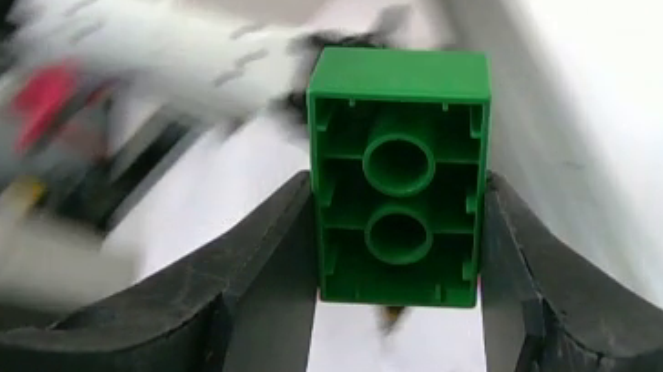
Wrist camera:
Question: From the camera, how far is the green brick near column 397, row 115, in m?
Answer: It's 0.127 m away.

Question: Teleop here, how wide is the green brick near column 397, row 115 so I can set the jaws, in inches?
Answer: Approximately 1.2 in.

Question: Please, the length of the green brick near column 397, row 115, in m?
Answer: 0.049 m.

